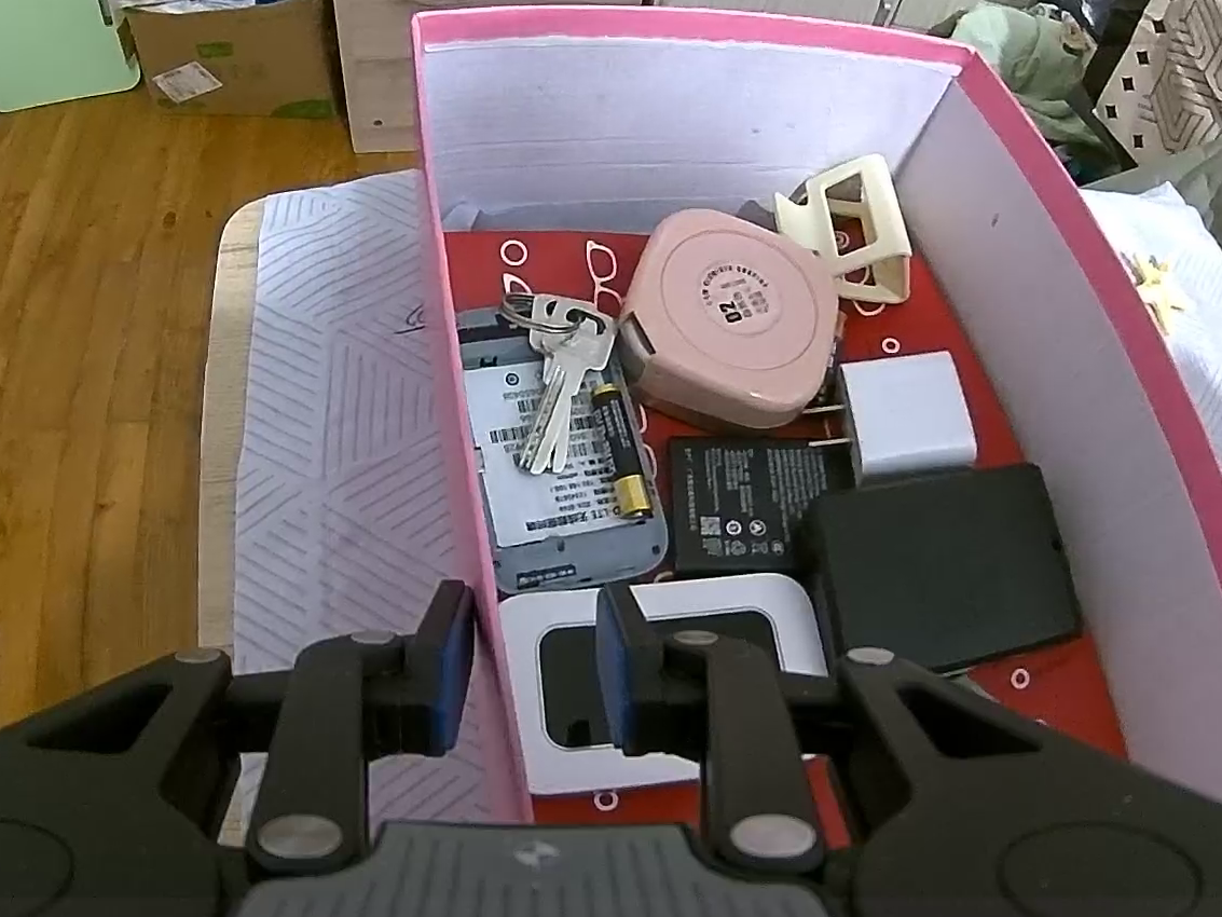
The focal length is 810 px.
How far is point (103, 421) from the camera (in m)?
1.015
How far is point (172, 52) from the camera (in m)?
1.150
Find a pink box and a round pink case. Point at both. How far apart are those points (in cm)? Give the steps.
Pink box: at (551, 117), depth ≈ 25.3 cm
Round pink case: at (731, 312), depth ≈ 26.2 cm
Offset across the image ≈ 8.8 cm
Depth offset = 26.2 − 25.3 = 0.9 cm
Total distance = √(offset across the image² + depth offset²) = √(8.8² + 0.9²) = 8.8 cm
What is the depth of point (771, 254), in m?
0.273
